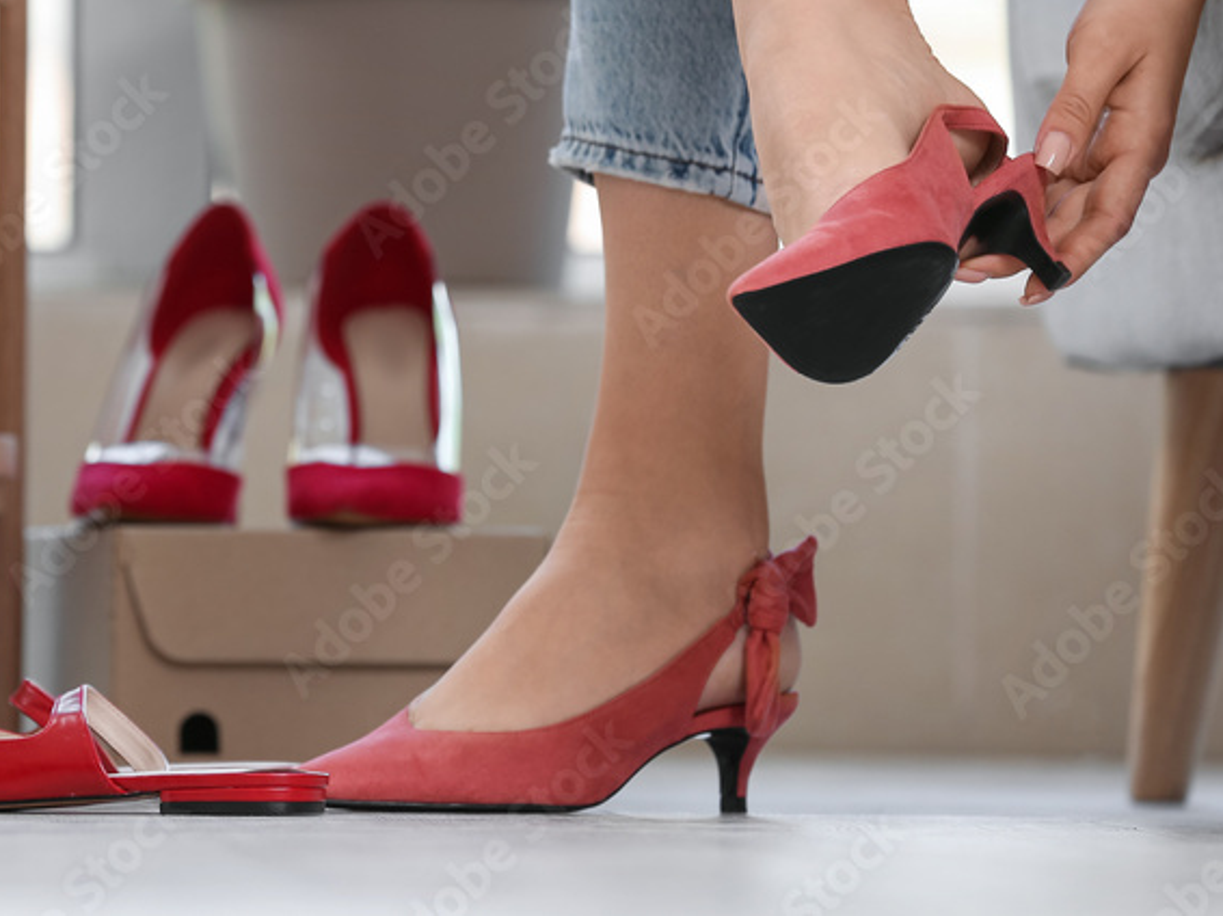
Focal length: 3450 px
What is the maximum extent of the brown cardboard box located at <262, 623>, in feet?
0.9ft
Estimate, in the real 3D scene, the distance from the gray plant pot located at <385, 68> to the brown cardboard box located at <262, 623>. Report lengths in feet.
2.6ft
